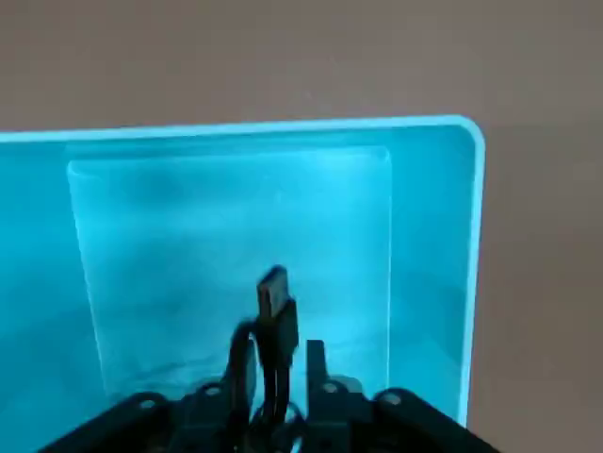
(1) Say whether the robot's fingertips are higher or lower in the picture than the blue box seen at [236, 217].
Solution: lower
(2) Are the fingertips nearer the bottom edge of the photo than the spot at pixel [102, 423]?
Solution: no
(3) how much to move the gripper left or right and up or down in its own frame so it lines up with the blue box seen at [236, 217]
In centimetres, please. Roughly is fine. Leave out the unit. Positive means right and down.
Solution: -4, -5
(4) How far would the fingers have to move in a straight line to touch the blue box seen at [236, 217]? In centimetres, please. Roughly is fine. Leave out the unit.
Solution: 12
